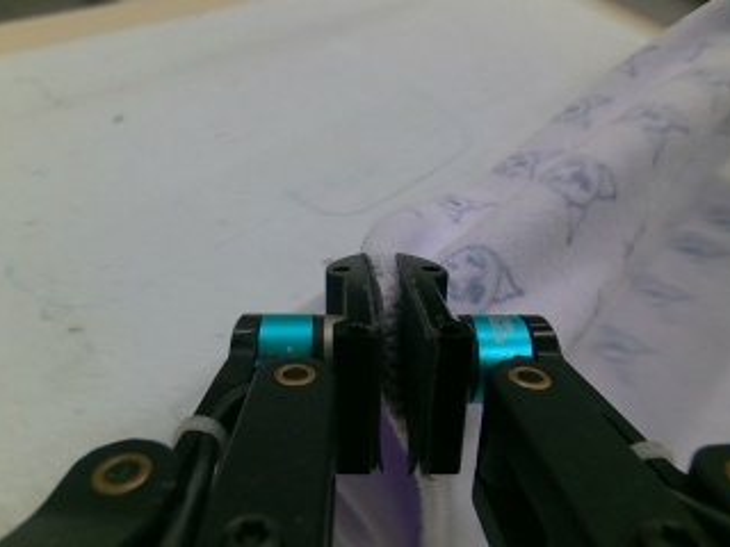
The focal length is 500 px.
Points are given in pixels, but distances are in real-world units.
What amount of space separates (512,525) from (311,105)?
0.981ft

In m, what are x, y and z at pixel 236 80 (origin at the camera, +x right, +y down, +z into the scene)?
(-0.087, -0.129, 0.326)

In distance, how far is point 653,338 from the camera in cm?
25.7

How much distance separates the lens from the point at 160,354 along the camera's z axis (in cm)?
19.2

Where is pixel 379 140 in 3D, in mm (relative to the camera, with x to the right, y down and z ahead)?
(9, -85, 317)

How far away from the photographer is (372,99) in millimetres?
346

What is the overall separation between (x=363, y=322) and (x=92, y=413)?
0.450 ft

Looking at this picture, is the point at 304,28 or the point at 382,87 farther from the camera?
the point at 304,28

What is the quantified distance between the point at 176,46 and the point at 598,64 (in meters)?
0.374

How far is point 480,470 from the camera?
0.077 meters

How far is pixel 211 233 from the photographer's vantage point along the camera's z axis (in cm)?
23.7

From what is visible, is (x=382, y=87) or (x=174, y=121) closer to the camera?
(x=174, y=121)

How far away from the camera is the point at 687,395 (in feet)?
0.783

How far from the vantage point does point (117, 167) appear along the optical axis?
252mm

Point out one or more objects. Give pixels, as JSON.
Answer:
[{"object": "cloth", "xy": [580, 194]}]

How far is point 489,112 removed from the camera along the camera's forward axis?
1.214 ft

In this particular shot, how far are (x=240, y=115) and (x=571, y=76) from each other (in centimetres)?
30.0

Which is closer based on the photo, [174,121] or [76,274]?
[76,274]
